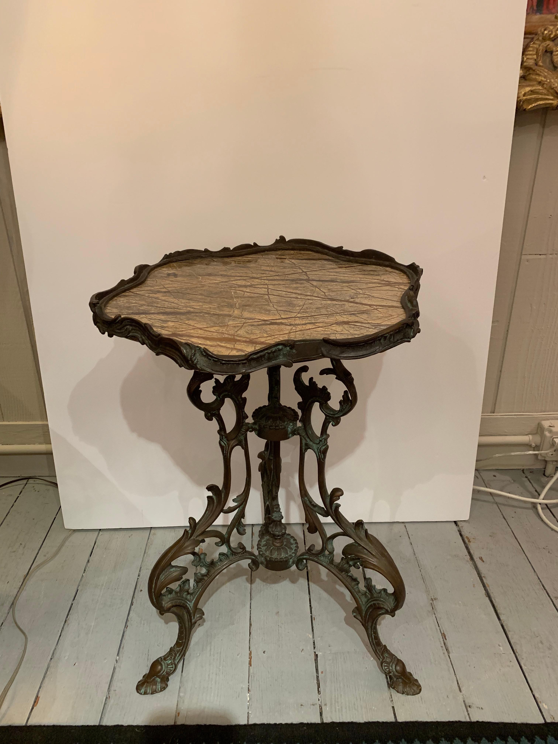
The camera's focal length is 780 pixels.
Prompt: Looking at this photo, what's the depth of the curved table leg at <356, 532>? Answer in m. Tell me briefly.
Response: 1.39 m from the camera.

Prompt: Looking at this photo, what's the depth of the spot at <224, 209>? Answer in m. Tell me briefly.
Response: 1.51 m from the camera.

Prompt: Looking at this photo, what's the depth of the scalloped marble top? Answer in m. Tell me briefly.
Response: 1.24 m from the camera.

Prompt: Looking at this photo, what's the depth of the spot at <394, 478>? Answer in m. Tell me briefly.
Response: 1.74 m from the camera.

